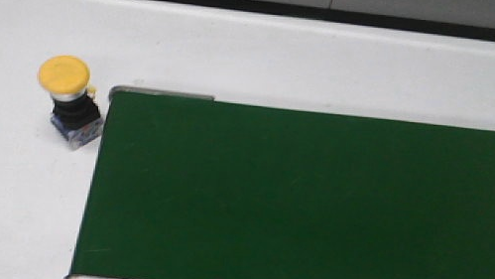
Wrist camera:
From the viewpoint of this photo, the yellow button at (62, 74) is 36.6 cm away.
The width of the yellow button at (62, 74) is 3.8 cm.
